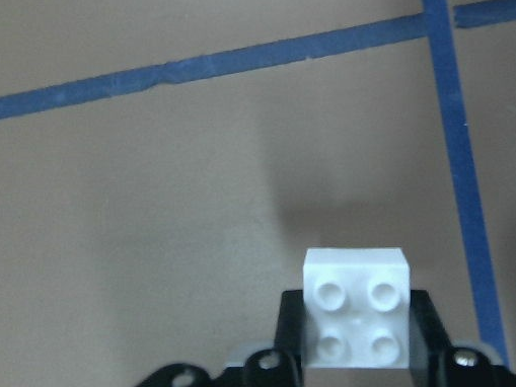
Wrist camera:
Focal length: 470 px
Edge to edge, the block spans 3.2 centimeters.
